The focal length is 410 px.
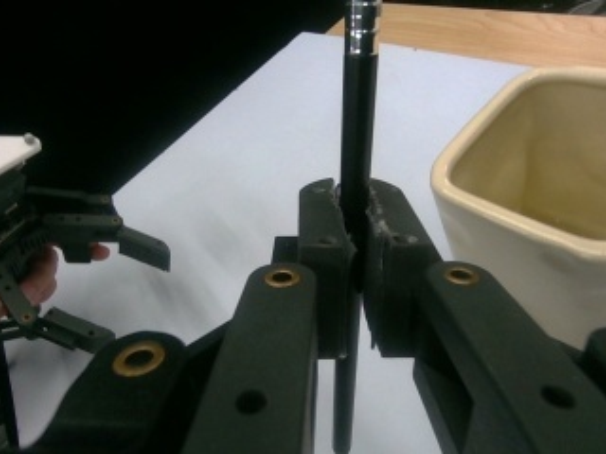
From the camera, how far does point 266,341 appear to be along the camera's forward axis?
0.060m

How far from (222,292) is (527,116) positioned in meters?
0.245

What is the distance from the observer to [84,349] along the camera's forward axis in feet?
0.796

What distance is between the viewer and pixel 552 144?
19.1cm

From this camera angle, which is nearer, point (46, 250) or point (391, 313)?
point (391, 313)

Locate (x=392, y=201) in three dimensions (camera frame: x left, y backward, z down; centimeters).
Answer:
(-2.2, -9.8, -0.6)

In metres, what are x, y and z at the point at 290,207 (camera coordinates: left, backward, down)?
(0.010, -0.356, -0.017)

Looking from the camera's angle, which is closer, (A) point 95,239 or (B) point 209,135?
(A) point 95,239

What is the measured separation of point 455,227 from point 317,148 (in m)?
0.240

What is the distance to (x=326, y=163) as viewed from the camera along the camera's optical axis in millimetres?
369

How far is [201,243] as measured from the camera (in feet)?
1.247

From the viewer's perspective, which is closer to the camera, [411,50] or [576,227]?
[576,227]

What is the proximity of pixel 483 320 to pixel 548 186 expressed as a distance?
18.5cm

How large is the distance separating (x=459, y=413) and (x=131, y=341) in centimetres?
5.5

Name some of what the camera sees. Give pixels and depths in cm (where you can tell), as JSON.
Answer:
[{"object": "pen", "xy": [356, 114]}, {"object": "empty cup", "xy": [580, 190], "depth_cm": 20.2}]

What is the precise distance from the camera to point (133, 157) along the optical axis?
70.9 cm

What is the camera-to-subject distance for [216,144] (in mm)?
473

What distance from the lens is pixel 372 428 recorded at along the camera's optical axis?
0.716 feet
